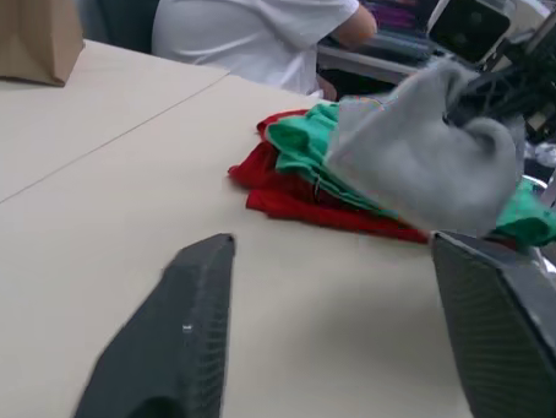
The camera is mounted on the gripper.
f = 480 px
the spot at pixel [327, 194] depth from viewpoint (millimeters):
390
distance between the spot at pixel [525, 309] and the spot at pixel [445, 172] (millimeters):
190
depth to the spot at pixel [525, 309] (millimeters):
64
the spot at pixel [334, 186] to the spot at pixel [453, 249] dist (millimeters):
303
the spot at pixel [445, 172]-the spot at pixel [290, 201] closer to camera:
spot at pixel [445, 172]
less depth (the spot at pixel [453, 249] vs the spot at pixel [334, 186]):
spot at pixel [453, 249]
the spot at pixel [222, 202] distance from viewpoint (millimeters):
379
